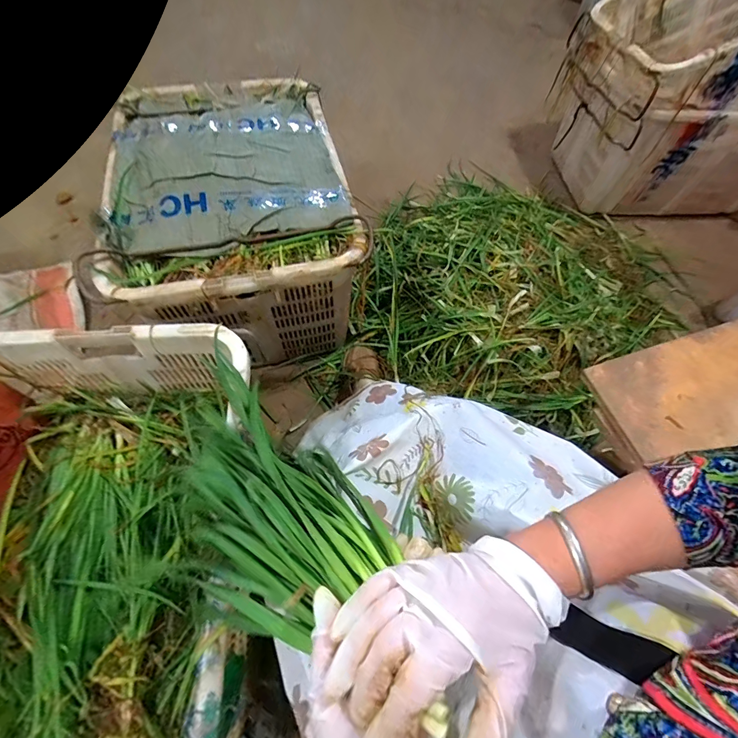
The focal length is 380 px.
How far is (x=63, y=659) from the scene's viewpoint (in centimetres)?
54.1

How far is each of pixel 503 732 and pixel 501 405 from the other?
68.3cm

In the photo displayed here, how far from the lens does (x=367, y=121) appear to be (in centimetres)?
153.3

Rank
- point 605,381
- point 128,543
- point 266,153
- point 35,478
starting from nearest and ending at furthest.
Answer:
1. point 605,381
2. point 128,543
3. point 35,478
4. point 266,153

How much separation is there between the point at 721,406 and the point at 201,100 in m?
1.21

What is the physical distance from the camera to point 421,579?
24.8 centimetres

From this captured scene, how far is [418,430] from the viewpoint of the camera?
1.779ft

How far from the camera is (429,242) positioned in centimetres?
102.8

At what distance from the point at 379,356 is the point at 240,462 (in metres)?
0.57

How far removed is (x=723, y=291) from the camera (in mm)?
1134

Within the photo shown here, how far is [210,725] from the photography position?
373 mm

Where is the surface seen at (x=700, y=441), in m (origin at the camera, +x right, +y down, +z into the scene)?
(0.404, 0.088, 0.462)

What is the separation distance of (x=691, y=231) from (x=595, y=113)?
1.726ft

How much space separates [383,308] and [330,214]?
300 millimetres

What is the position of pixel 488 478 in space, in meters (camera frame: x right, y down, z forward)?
(0.152, 0.139, 0.481)

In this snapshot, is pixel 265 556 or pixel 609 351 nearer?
pixel 265 556

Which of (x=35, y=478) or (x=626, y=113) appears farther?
(x=626, y=113)

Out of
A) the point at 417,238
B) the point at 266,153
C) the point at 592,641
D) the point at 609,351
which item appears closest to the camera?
the point at 592,641

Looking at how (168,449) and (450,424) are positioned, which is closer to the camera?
(450,424)

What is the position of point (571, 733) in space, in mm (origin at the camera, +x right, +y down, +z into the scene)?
(117, 210, 218)

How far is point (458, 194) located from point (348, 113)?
64.1 cm

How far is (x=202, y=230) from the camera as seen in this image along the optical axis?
0.70m

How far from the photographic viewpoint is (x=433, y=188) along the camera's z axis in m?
1.33
